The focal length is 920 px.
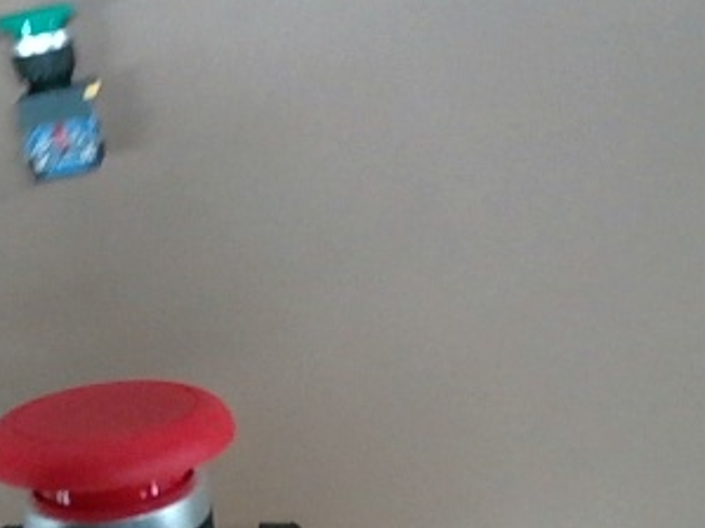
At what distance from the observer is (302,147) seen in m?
0.46

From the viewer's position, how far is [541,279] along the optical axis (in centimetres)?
49.9

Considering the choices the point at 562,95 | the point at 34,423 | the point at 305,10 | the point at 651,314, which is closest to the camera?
the point at 34,423

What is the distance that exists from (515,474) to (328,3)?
0.912ft

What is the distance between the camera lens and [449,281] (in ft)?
1.61

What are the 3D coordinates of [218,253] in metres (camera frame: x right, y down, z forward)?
(-0.070, -0.006, 0.469)

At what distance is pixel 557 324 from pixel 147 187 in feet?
0.75

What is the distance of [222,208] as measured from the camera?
463mm

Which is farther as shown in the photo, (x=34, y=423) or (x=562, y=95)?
(x=562, y=95)

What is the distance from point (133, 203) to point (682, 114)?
280 millimetres

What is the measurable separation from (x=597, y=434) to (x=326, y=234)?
0.627 ft

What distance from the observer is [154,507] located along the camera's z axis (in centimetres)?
13.5

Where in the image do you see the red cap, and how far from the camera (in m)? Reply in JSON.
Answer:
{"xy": [104, 441], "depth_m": 0.136}

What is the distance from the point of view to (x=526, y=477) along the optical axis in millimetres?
533

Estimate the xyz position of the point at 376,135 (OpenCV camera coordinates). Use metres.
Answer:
(0.011, -0.065, 0.464)

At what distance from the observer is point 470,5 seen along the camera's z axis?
45.3cm

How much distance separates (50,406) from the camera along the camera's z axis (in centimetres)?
15.3

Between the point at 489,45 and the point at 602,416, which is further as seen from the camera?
the point at 602,416
